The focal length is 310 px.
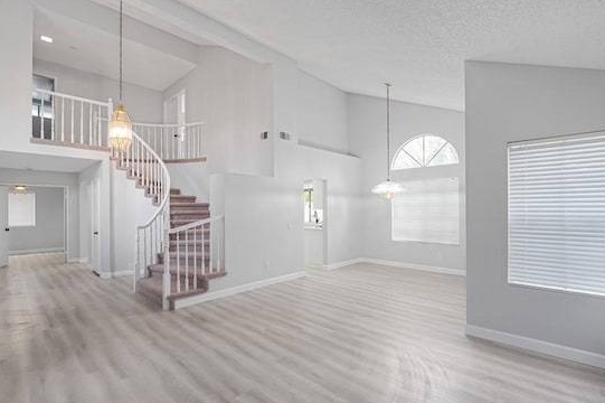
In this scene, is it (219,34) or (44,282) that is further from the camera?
(44,282)

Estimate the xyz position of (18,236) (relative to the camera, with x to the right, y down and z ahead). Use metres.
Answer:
(-9.29, 1.16, 9.82)

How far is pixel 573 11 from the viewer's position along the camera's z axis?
2.05 metres

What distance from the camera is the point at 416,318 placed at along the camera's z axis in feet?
12.8

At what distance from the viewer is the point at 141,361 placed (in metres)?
2.77

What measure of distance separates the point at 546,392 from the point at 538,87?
8.71 ft

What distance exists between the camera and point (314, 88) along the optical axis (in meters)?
7.38

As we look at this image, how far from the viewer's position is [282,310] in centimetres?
420

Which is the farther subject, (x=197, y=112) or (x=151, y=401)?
(x=197, y=112)

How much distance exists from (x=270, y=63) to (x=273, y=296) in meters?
4.18

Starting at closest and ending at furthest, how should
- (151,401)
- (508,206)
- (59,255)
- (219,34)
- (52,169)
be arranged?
(151,401) → (508,206) → (219,34) → (52,169) → (59,255)

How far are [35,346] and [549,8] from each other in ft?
17.2

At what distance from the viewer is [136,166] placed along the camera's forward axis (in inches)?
255

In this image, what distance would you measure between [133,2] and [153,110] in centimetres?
575

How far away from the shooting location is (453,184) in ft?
21.7

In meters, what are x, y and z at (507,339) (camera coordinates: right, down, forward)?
(2.08, 1.41, 3.13)

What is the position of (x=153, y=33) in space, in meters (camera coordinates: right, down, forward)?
(-3.32, -3.75, 6.89)

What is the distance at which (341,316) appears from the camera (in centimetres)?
398

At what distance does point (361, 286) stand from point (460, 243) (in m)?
2.51

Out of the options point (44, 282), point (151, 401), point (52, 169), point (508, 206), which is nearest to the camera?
point (151, 401)

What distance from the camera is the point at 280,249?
589 cm

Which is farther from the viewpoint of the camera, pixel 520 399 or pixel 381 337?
pixel 381 337

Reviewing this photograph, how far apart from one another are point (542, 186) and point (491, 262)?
2.92ft
